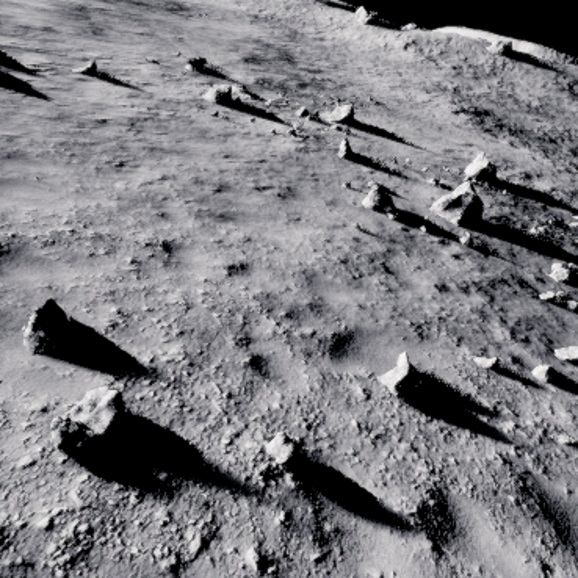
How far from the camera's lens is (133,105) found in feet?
54.1

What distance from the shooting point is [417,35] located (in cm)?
7445

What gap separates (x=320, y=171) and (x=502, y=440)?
11290 millimetres

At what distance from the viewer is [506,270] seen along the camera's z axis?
12.0 meters

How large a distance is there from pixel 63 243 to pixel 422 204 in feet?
38.6

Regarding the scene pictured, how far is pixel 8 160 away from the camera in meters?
8.39

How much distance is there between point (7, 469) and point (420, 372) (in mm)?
4348

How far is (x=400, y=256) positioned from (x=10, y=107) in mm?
10288

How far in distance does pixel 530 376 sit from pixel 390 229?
578cm

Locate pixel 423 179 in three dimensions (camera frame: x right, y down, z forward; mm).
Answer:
(5045, -4205, 18689)

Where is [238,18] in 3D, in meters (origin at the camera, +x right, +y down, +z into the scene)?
(-7.12, -38.56, 67.00)

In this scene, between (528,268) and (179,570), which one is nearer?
(179,570)

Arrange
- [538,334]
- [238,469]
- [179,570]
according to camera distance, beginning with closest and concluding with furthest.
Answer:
[179,570]
[238,469]
[538,334]

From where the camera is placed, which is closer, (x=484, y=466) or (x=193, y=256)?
(x=484, y=466)

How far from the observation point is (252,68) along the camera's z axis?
33.6 meters

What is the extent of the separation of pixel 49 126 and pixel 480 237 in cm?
1162

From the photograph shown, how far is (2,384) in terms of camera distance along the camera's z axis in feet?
12.2

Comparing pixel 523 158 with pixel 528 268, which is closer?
pixel 528 268

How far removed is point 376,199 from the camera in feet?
42.4

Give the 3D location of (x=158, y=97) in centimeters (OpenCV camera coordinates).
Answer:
(-508, -751, 1868)

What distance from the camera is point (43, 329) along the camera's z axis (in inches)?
165

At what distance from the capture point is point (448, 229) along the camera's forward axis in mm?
13809

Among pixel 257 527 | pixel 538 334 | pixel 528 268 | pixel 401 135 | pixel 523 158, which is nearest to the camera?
pixel 257 527
